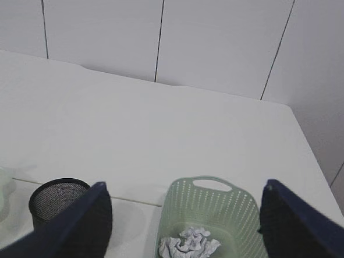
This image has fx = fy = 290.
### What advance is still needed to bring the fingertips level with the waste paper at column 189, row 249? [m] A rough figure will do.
0.22m from the fingertips.

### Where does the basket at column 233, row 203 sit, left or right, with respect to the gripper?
That's right.

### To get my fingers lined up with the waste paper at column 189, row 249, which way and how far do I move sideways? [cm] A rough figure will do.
1cm right or so.

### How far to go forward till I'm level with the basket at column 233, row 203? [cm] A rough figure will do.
Looks like 30cm.

